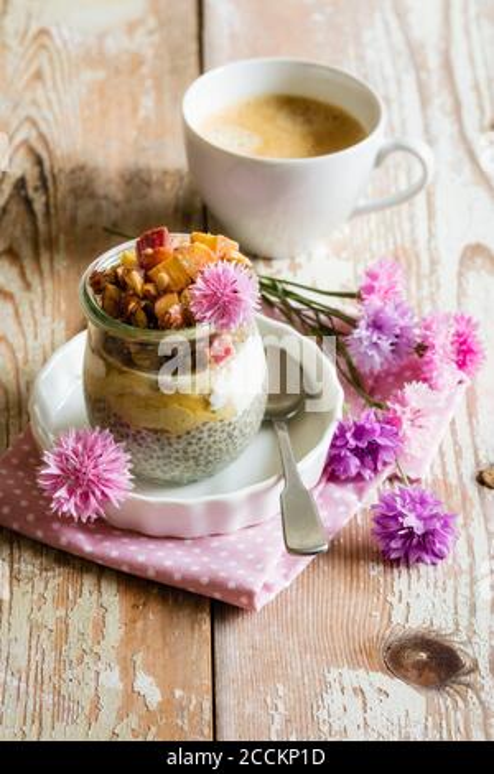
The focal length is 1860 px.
I'd like the distance from the camera to the layered dessert in jar. Reply in plain English.
Answer: About 0.752 m.
For this image, determine the depth of the surface at (13,508). Reply in plain English.
Answer: Roughly 0.786 m.
I want to know how far the white ceramic dish is from the camera. Reply in plain English.
Answer: Roughly 0.800 m from the viewpoint.
